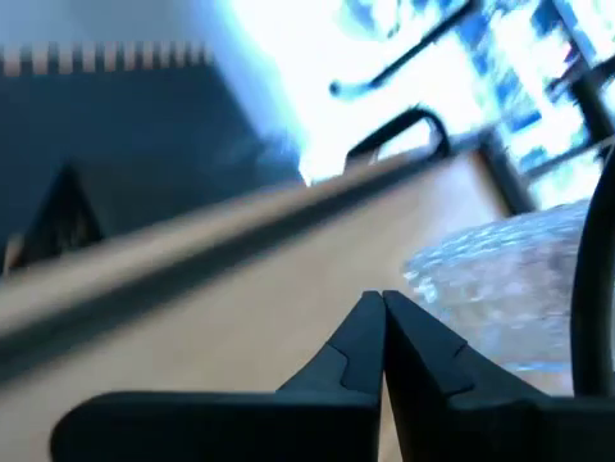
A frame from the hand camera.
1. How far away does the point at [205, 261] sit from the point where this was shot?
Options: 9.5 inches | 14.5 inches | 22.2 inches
9.5 inches
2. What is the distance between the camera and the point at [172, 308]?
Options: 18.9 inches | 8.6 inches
8.6 inches
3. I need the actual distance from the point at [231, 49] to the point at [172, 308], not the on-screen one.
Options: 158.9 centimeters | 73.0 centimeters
158.9 centimeters
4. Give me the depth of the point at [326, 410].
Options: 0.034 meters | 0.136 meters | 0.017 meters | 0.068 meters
0.034 meters
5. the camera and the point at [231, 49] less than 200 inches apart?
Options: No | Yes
Yes
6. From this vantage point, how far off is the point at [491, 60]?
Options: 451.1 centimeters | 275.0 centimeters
275.0 centimeters
